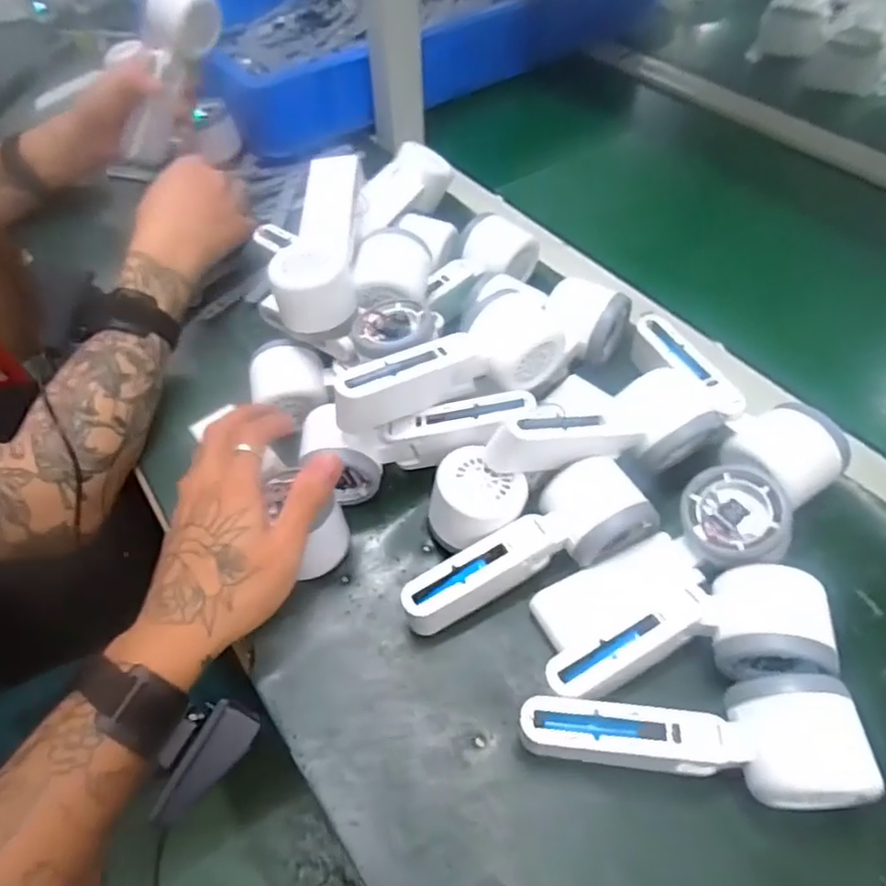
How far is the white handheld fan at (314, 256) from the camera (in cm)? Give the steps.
Edge pixels: (316, 158), (311, 336)
Real size ≈ 13.6 cm
Size in pixels = √((316 - 311)² + (336 - 158)²) = 178 px
Focal length ≈ 660 px
Depth = focal length × real size / size in pixels = 660 × 13.6 / 178 = 50.4 cm
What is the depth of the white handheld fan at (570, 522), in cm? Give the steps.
Edge pixels: (401, 603), (637, 486)
Real size ≈ 16.8 cm
Size in pixels = √((637 - 401)² + (603 - 486)²) = 263 px
Depth = focal length × real size / size in pixels = 660 × 16.8 / 263 = 42.2 cm
